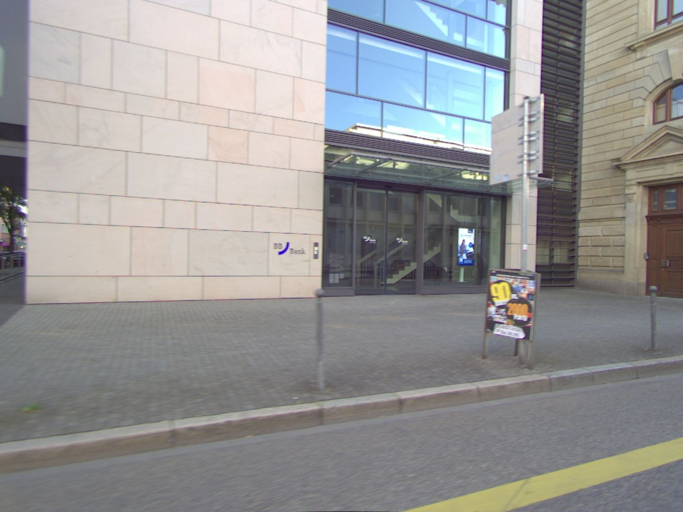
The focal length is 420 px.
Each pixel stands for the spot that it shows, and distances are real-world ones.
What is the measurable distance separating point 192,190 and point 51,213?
116 inches

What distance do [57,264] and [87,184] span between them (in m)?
1.82

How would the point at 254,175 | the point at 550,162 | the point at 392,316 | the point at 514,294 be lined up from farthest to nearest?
the point at 550,162
the point at 254,175
the point at 392,316
the point at 514,294

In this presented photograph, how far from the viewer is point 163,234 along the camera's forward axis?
10.2 metres

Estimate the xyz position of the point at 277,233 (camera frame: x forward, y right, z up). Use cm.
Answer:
(1134, -172, 59)

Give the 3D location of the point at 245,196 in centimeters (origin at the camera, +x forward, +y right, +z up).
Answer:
(1094, -249, 149)

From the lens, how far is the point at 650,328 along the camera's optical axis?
789 cm

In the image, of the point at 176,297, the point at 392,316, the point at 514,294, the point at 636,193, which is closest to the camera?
the point at 514,294

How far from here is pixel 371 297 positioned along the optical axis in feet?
34.5

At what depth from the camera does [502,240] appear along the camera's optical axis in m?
14.9

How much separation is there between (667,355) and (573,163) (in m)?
12.9

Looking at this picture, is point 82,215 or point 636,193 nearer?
point 82,215

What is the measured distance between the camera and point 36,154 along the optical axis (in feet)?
29.9

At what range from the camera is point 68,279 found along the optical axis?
9.42 metres

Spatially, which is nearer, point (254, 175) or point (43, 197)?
point (43, 197)

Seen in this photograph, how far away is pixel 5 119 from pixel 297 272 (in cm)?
879

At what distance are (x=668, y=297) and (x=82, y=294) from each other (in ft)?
53.6

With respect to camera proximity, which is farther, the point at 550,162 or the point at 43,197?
the point at 550,162

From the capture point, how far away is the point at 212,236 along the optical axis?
10.6 metres

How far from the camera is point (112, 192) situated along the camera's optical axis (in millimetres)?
9710

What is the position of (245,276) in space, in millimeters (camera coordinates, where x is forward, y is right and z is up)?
(11001, -2494, -525)

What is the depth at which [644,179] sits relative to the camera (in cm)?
1547

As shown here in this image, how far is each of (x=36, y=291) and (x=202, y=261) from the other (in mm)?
3414
